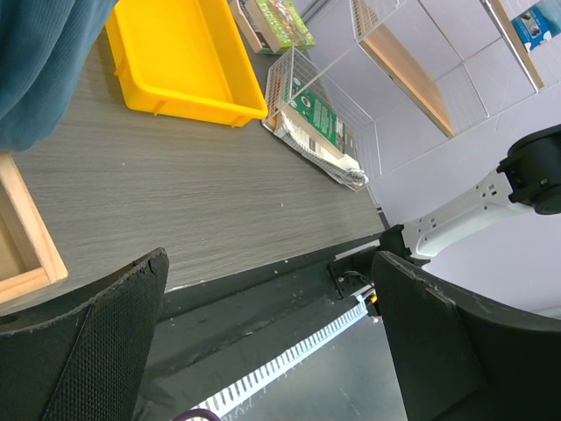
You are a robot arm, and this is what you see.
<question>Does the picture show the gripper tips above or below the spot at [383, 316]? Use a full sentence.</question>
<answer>The gripper tips appear above the spot at [383, 316] in the picture.</answer>
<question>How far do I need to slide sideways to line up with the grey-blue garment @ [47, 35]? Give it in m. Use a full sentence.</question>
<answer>The left/right displacement of the grey-blue garment relative to the tool tip is 0.133m to the left.</answer>
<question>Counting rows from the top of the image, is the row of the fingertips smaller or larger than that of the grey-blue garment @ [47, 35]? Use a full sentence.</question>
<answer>The row number is larger for the fingertips.</answer>
